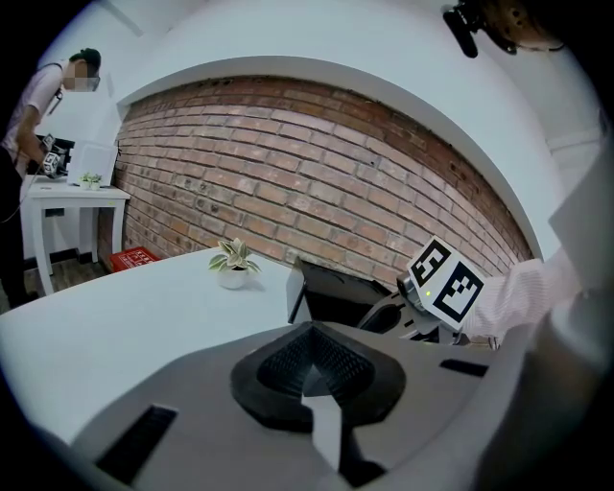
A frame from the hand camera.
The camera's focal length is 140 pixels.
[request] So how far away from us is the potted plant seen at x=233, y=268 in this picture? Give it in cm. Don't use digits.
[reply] Twenty-four centimetres
